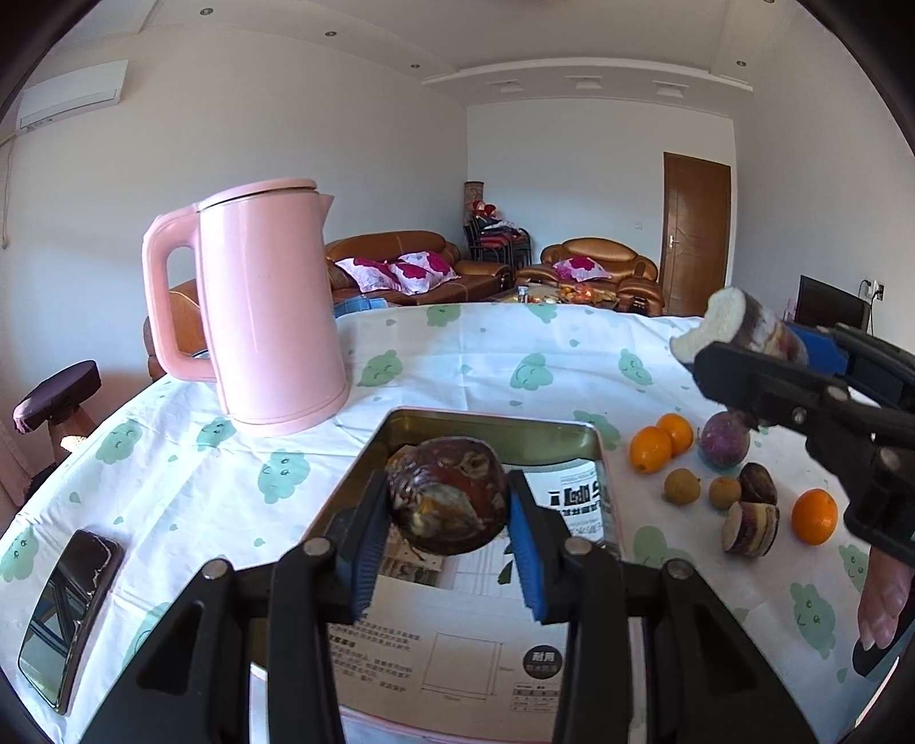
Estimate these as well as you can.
Prompt: Estimate the small dark brown fruit at (449, 486)'s real width, not how big it looks in the image. Reply in plain English.
Response: The width of the small dark brown fruit at (449, 486) is 1.4 in.

Prompt: Tell me how far into the scene the larger orange at (649, 448) sits, measured from the camera. Reply in plain English.
Response: Relative to the camera, the larger orange at (649, 448) sits at a depth of 9.2 in.

Prompt: Check which of the small dark brown fruit at (449, 486) and the purple round fruit at (725, 435) is farther from the camera. Reply in plain English.
Response: Of the small dark brown fruit at (449, 486) and the purple round fruit at (725, 435), the more remote from the camera is the purple round fruit.

